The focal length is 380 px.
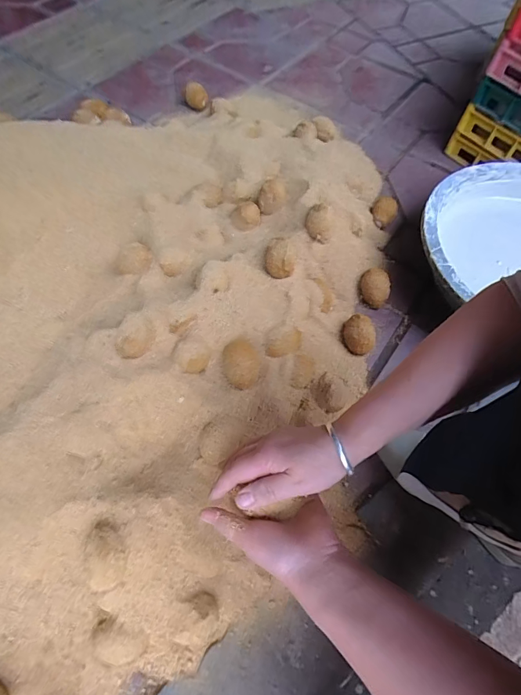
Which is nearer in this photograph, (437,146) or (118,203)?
(118,203)

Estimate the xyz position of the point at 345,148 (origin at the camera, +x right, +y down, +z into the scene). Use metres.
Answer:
(0.191, -0.447, 0.861)

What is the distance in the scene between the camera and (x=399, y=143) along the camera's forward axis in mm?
909

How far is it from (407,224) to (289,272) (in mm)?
337

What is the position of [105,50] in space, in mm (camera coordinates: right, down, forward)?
(-412, -791, 1020)

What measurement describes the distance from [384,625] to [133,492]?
0.287 m

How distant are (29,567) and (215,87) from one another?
1079 millimetres

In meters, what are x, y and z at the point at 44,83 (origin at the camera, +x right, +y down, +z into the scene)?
(-0.529, -0.647, 0.940)

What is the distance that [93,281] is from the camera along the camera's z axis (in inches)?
24.92

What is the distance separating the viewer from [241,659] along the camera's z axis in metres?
0.436

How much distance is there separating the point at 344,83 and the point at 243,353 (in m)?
0.912

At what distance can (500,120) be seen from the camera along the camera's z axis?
78.9 cm

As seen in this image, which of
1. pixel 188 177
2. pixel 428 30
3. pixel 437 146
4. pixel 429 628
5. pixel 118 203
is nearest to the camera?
pixel 429 628

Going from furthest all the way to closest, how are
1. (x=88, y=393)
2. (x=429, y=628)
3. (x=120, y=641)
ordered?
(x=88, y=393)
(x=120, y=641)
(x=429, y=628)

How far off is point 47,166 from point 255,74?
0.709 meters

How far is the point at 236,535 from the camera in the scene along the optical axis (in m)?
0.340

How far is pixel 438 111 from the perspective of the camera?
98.0 centimetres

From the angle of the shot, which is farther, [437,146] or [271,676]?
[437,146]

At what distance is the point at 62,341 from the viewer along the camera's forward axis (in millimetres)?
564

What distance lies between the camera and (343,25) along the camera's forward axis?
121.6 cm

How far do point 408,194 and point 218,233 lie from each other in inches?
17.70

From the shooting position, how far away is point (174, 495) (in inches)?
17.12
